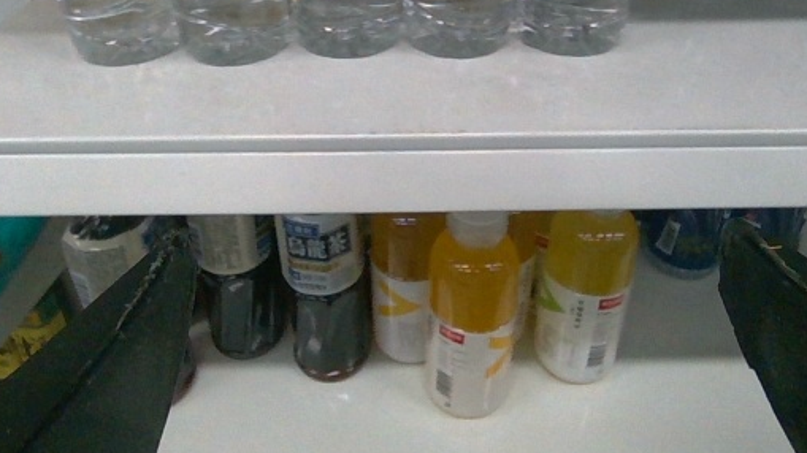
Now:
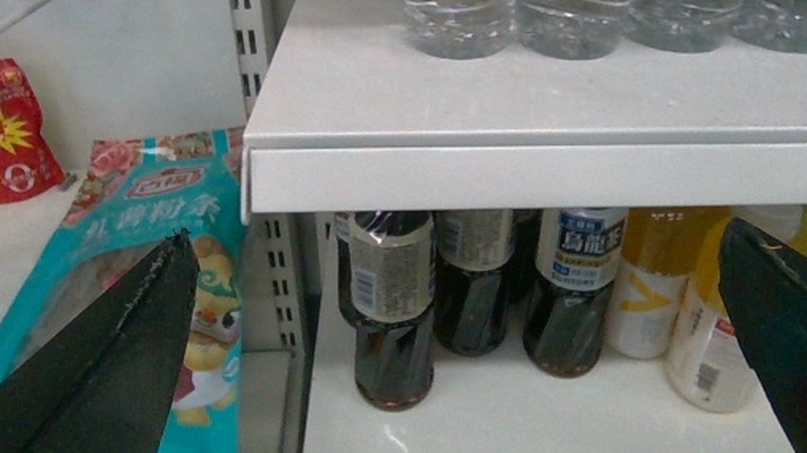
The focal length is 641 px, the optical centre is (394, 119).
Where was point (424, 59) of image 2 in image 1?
[78, 66]
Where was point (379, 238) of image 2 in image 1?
[80, 242]
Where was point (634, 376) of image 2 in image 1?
[396, 380]
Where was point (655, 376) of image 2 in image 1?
[416, 380]
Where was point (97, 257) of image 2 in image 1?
out of view
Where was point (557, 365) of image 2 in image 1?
[314, 368]
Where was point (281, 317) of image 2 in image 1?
hidden
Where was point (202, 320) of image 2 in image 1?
out of view
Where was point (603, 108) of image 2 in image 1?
[195, 115]
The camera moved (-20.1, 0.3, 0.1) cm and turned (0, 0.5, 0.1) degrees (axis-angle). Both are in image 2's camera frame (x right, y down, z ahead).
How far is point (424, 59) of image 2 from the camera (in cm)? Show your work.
In image 1: (78, 66)
Lens distortion: small
Without the rotation = (78, 66) rotated by (0, -0.5, -0.1) degrees = (71, 66)
Parallax in x = 71 - 424 = -353 px
Pixels from centre = 71 - 394 = -323 px
Depth = (focal length · move right - pixels from centre · move ahead) / parallax = (641 · (-20.1) - (-323) · 0.1) / (-353) = (-12884.1 - (-32.3)) / (-353) = -12851.8 / (-353) = 36.4 cm
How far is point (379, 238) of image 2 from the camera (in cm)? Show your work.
In image 1: (80, 242)
Lens distortion: small
Without the rotation = (80, 242) rotated by (0, -0.5, -0.1) degrees = (73, 243)
Parallax in x = 73 - 379 = -306 px
Pixels from centre = 73 - 394 = -321 px
Depth = (focal length · move right - pixels from centre · move ahead) / parallax = (641 · (-20.1) - (-321) · 0.1) / (-306) = (-12884.1 - (-32.1)) / (-306) = -12852 / (-306) = 42.0 cm
